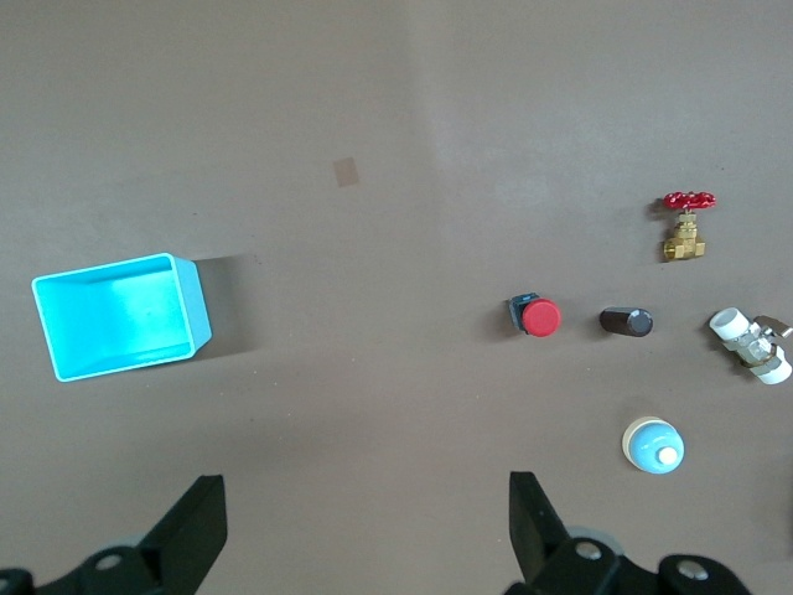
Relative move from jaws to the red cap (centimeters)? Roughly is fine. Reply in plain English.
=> In the end effector's own frame, reaching the red cap takes a move of 15cm to the right, 2cm up and 32cm forward.
